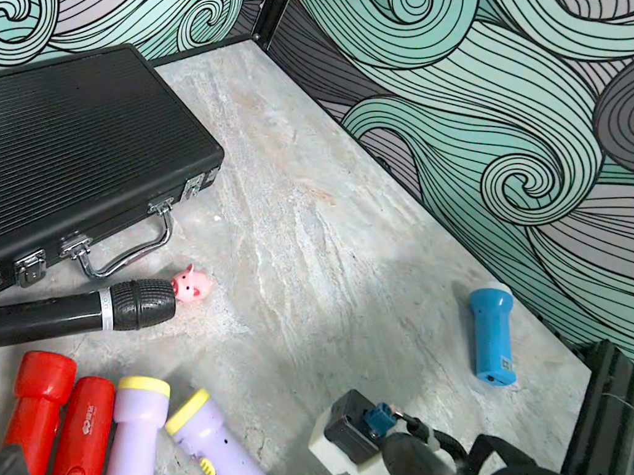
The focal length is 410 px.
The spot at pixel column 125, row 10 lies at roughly 51.1cm from the camera.
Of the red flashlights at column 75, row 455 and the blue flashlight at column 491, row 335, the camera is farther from the blue flashlight.
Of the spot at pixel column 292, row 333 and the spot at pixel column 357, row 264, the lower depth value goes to the spot at pixel column 292, row 333.
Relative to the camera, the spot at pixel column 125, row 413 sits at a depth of 31.3cm.
